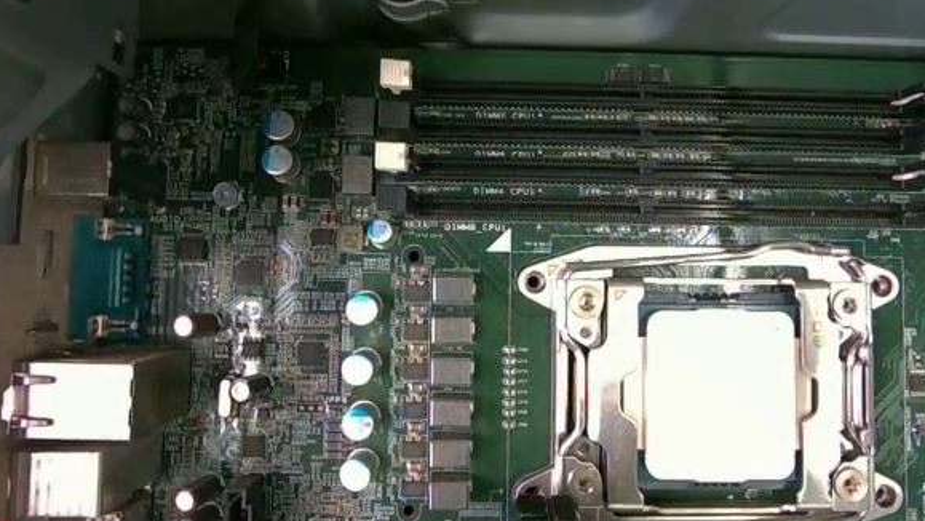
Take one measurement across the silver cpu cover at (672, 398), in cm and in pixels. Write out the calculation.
Physical size: about 8.2 cm
Opposite edges: (555, 400), (871, 395)
Size in the image = sqrt((871 - 555)^2 + (400 - 395)^2) = 316 px
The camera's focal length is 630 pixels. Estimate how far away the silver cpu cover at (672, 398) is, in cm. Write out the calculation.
Depth = focal length * physical size / size in the image = 630 * 8.2 / 316 = 16.3 cm
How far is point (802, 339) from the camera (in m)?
0.16
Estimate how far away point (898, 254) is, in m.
0.17
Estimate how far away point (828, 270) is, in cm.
16.6
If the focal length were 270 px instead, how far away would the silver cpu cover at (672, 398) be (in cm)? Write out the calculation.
Depth = focal length * physical size / size in the image = 270 * 8.2 / 316 = 7.0 cm
